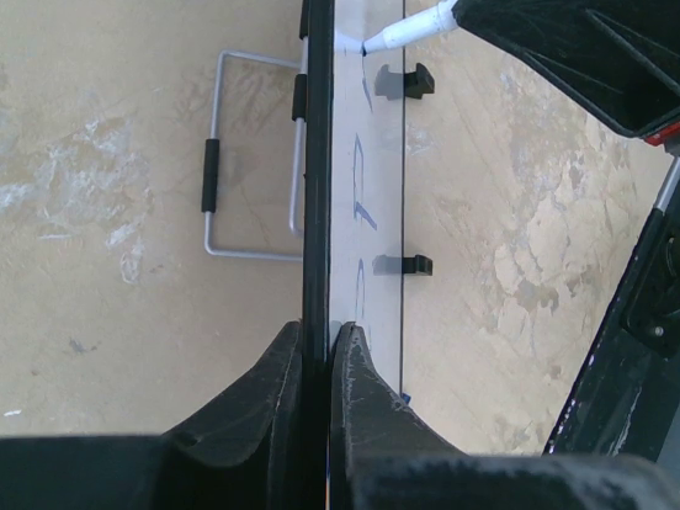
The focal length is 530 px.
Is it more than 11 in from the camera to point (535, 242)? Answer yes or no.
yes

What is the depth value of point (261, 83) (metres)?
roughly 0.403 m

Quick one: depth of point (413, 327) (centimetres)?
roughly 43.0 cm

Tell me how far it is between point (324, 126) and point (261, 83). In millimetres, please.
roughly 308 mm

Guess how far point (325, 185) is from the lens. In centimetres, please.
roughly 11.7 cm

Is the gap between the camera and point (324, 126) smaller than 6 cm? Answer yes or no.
no

